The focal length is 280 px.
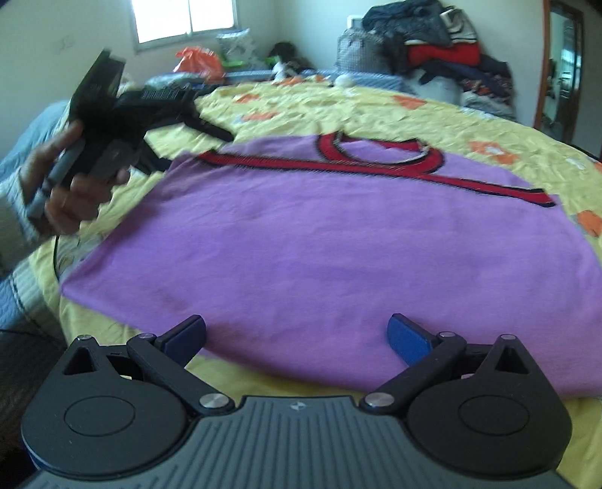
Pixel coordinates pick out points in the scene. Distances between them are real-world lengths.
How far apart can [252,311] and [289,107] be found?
0.517m

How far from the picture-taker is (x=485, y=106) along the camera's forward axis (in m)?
1.465

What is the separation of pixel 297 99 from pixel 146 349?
668mm

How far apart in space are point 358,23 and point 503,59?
135.9 cm

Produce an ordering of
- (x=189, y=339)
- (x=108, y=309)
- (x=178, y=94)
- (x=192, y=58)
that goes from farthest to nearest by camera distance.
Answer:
(x=192, y=58) → (x=178, y=94) → (x=108, y=309) → (x=189, y=339)

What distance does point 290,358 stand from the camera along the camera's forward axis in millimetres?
144

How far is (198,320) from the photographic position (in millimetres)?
119

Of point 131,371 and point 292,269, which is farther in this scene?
point 292,269

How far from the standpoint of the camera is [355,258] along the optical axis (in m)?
0.198

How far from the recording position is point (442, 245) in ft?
0.649

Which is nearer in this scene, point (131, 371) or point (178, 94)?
point (131, 371)

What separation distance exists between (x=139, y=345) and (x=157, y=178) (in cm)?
33.2

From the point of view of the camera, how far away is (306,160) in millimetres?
318

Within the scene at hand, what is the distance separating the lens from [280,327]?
16.1 centimetres

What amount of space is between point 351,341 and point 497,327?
95 mm

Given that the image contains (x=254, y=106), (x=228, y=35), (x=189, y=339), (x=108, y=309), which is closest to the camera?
(x=189, y=339)

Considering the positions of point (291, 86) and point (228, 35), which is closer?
point (291, 86)

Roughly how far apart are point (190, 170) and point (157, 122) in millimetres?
100

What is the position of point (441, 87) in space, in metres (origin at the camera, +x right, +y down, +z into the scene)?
(1.001, -1.160, 1.536)

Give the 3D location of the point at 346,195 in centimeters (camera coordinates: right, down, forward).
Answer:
(4.5, -5.3, 25.6)

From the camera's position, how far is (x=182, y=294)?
184mm

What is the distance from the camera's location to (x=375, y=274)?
185 mm

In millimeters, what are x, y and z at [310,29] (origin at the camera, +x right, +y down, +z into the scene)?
(132, -2375, 2295)
